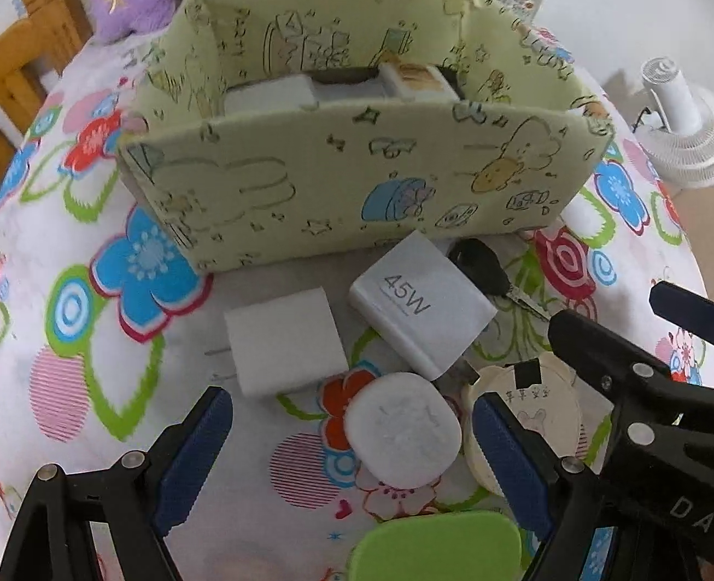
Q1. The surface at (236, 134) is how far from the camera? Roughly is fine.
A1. 83 mm.

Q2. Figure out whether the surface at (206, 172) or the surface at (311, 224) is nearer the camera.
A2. The surface at (206, 172).

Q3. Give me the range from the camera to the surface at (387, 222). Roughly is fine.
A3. 149 mm.

